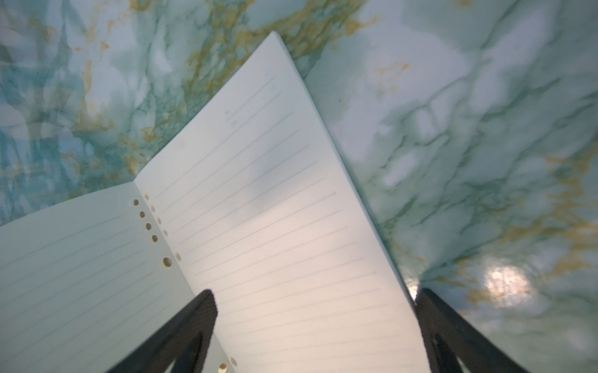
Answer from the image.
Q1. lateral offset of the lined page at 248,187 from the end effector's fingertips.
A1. 1.4 inches left

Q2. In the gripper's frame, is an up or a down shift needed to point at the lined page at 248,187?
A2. up

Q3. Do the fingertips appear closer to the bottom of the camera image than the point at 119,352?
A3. no

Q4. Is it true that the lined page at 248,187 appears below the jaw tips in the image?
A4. no

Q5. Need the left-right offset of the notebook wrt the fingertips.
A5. 1.6 inches left

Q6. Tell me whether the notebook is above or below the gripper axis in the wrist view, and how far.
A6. 0.6 inches up

